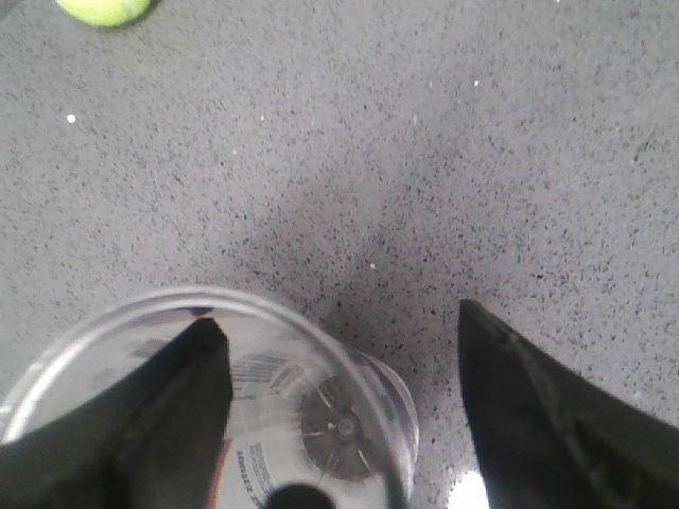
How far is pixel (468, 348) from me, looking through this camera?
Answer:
11.4 cm
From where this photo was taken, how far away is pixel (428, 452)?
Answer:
27.5 cm
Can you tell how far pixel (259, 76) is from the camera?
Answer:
35.0 cm
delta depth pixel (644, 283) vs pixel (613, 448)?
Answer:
21.4 cm
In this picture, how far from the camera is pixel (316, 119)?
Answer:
33.5 cm
